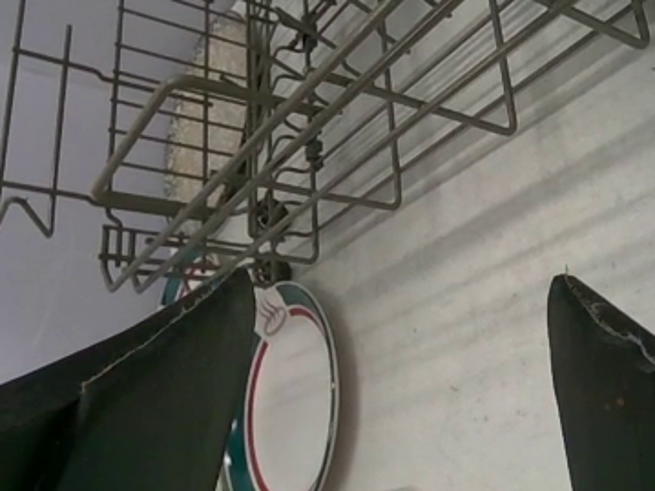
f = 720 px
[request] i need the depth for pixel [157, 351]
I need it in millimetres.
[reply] Approx. 104 mm.
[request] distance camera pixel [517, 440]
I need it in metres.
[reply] Approx. 0.382 m.
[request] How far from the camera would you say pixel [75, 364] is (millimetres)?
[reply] Approx. 101 mm.
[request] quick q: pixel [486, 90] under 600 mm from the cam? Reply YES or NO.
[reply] YES.
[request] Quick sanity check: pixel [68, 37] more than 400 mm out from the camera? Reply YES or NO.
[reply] YES.
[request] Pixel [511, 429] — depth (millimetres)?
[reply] Approx. 386 mm.
